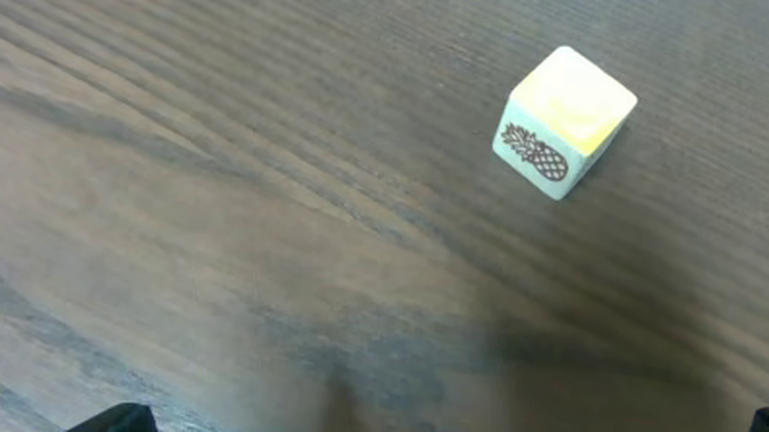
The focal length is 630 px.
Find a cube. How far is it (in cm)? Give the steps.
Position in the image: (567, 109)
Endpoints: (519, 169), (600, 68)
Span in pixels = sqrt((600 - 519)**2 + (169 - 68)**2) = 129 px
Actual span ~ 4.0 cm
Distance = focal length * actual span / span in pixels = 630 * 4.0 / 129 = 19.5 cm
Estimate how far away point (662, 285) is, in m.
0.198
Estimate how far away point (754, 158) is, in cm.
22.4
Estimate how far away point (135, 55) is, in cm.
20.9
